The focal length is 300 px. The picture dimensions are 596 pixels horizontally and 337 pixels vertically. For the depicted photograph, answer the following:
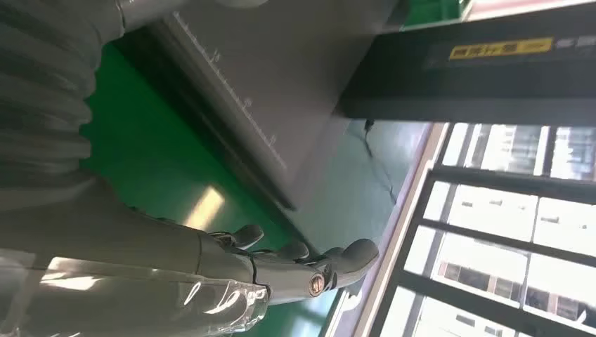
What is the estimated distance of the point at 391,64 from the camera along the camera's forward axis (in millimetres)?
360

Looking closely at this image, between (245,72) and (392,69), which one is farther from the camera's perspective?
(392,69)

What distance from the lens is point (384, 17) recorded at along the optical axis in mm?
396

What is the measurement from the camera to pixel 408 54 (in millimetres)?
356

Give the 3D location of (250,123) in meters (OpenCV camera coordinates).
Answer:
(-0.042, -0.044, 0.272)

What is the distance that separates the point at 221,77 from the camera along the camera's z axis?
0.241 meters

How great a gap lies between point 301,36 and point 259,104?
8.3 cm

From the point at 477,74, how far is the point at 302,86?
0.177 m

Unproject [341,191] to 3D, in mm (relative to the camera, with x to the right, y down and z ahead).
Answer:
(67, 28, 450)

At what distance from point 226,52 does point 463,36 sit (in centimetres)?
26.3

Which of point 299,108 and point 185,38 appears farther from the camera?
point 299,108

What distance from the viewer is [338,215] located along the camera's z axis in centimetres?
45.5

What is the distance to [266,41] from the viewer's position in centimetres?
26.5

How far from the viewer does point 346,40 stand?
0.347 meters

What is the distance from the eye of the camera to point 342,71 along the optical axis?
0.355m

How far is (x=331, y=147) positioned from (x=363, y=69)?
4.24 inches

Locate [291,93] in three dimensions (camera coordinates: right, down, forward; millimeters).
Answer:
(-6, -79, 299)

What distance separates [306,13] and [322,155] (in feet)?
0.494

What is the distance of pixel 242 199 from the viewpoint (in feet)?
1.111

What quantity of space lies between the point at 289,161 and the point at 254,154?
0.044 meters
